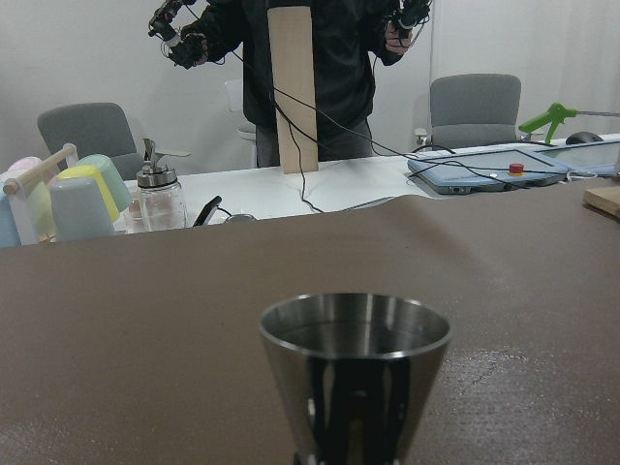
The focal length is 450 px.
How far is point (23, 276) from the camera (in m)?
0.474
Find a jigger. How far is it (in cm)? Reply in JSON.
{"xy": [347, 407], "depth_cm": 16.2}
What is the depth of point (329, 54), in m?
1.208
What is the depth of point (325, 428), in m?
0.167
